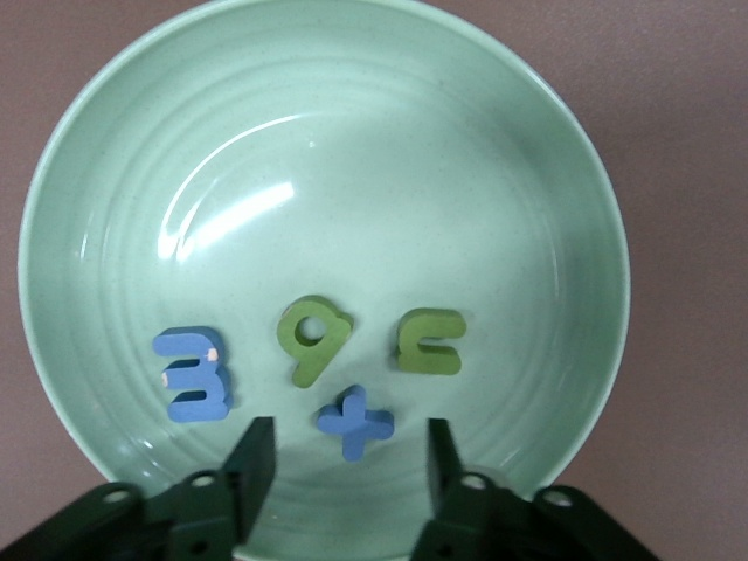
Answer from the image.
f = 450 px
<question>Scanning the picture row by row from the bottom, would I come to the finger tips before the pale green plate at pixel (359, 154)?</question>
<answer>yes</answer>
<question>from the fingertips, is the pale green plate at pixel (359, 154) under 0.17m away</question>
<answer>yes</answer>
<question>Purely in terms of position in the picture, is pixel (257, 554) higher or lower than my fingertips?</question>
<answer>lower</answer>
